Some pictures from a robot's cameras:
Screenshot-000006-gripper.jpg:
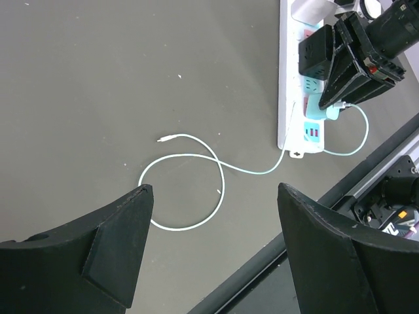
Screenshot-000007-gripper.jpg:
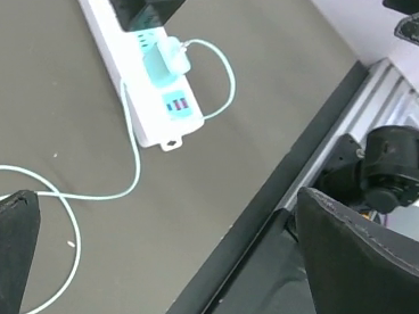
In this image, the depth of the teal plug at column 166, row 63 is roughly 474 millimeters.
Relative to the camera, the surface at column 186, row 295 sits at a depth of 475 millimeters.
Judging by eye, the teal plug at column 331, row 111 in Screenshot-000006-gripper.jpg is 391 millimeters from the camera.
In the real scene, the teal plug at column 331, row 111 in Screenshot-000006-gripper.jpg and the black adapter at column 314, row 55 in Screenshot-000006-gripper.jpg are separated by 93 millimeters, point to point.
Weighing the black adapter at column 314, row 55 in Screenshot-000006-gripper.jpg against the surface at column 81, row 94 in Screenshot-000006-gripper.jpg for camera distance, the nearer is the surface at column 81, row 94 in Screenshot-000006-gripper.jpg.
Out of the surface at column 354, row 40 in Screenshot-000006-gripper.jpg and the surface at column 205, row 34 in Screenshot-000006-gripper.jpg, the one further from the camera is the surface at column 205, row 34 in Screenshot-000006-gripper.jpg.
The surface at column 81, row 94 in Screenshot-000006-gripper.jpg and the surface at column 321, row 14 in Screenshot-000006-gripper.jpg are 397 millimeters apart.
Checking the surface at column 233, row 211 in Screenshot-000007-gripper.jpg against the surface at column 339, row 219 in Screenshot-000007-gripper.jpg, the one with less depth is the surface at column 339, row 219 in Screenshot-000007-gripper.jpg.
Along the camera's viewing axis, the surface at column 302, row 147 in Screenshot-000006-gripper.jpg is 421 millimeters out.
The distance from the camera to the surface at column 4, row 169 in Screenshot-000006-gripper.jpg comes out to 303 millimeters.
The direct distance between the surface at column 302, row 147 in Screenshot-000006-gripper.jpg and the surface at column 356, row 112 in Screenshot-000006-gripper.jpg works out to 187 millimeters.
